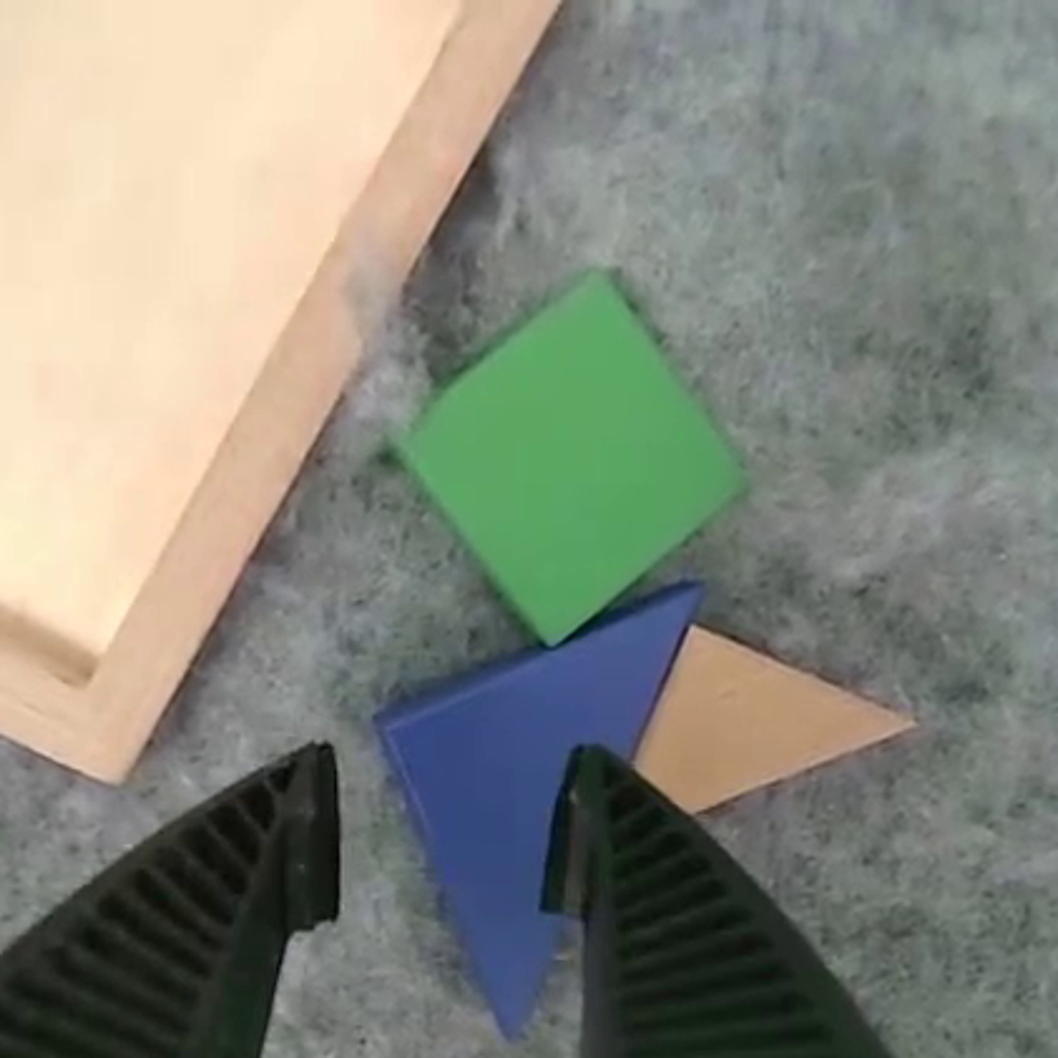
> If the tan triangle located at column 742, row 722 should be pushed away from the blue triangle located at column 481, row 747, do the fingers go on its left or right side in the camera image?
left
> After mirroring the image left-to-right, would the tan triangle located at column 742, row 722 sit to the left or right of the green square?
left
